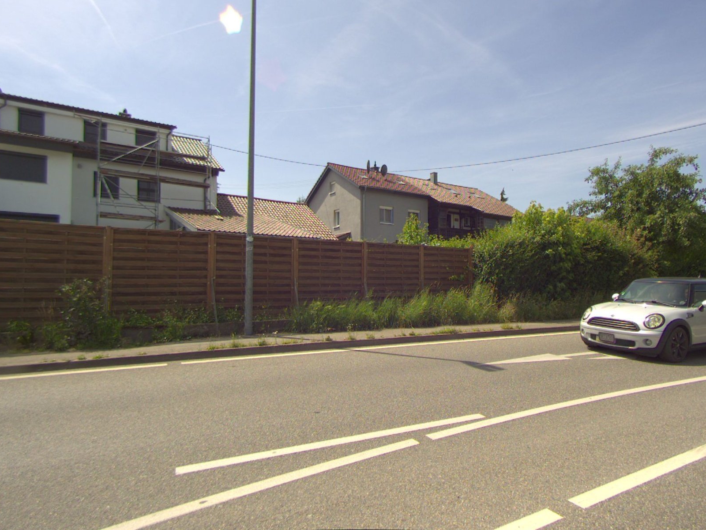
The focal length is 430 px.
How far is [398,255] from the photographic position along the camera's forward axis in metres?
11.7

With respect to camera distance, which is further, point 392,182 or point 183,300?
point 392,182

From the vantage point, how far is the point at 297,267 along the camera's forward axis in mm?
10246

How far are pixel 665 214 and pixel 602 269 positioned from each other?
4277 mm

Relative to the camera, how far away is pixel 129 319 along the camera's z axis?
8.31 metres

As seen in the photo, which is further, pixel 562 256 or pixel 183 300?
pixel 562 256

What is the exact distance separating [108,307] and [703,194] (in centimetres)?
1940

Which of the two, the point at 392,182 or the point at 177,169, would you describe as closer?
the point at 177,169

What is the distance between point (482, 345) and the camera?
27.3 ft

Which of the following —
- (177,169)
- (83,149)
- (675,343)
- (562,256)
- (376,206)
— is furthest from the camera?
(376,206)

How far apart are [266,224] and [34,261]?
14283 mm

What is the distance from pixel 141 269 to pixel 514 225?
1021 centimetres

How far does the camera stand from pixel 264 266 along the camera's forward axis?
977cm

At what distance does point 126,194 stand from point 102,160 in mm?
1945

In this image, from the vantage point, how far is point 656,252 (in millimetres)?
16265

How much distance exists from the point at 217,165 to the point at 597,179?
769 inches

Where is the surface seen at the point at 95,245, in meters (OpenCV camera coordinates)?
(-4.75, -0.35, 8.14)

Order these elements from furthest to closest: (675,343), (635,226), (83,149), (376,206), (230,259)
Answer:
(376,206), (83,149), (635,226), (230,259), (675,343)

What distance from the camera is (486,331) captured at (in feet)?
32.1

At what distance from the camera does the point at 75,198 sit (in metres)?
21.8

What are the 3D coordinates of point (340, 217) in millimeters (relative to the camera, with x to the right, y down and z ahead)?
(-938, -3627, 34608)

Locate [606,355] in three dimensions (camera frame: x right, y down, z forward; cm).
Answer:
(447, 153, 752)

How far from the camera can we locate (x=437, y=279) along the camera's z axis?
12.4m
